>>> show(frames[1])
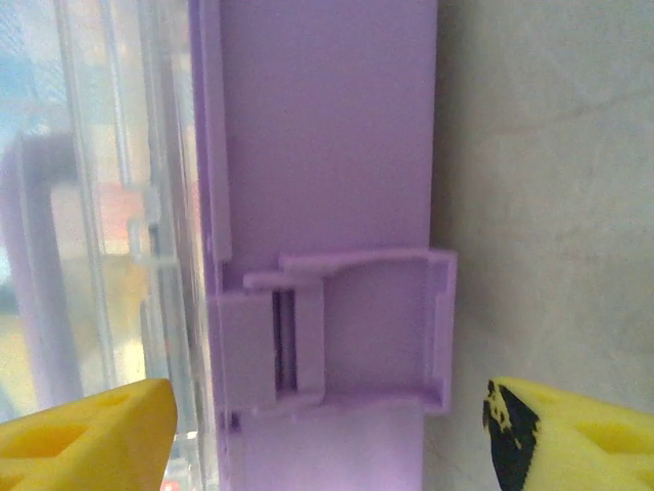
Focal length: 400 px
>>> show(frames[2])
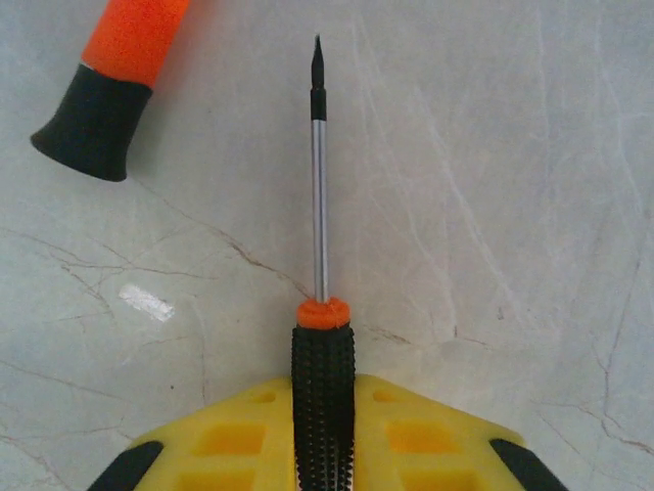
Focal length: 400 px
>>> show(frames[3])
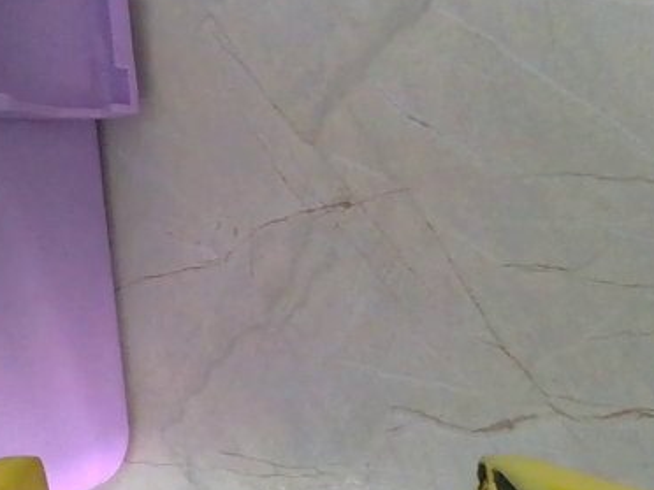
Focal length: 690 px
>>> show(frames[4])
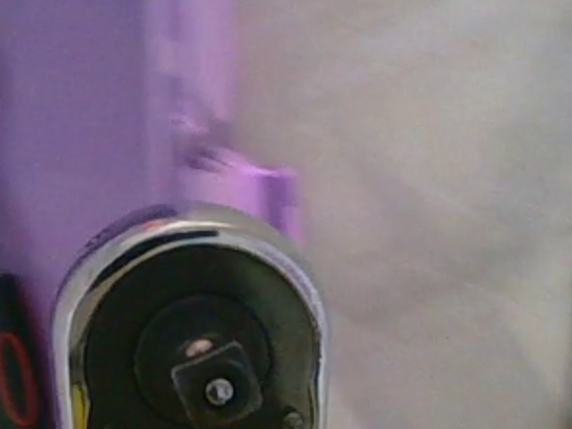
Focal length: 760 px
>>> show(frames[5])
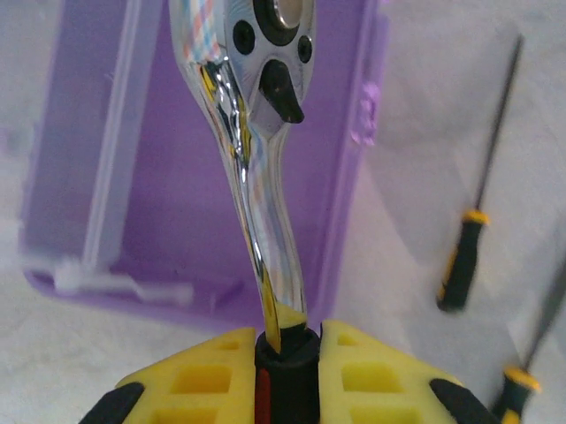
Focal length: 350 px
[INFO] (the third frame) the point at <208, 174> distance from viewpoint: 168 mm
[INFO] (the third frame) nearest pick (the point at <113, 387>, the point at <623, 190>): the point at <623, 190>
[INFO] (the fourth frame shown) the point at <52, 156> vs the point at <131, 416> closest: the point at <131, 416>
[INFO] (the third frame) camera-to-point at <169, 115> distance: 172 mm
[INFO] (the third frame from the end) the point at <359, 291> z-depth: 150 mm
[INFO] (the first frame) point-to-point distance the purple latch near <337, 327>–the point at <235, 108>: 63 mm
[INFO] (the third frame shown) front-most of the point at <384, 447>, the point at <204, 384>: the point at <384, 447>
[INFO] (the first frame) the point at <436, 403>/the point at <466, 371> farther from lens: the point at <466, 371>
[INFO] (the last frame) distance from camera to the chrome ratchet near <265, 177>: 73 mm
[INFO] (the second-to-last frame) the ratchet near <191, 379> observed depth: 71 mm
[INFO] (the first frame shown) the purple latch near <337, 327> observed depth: 111 mm
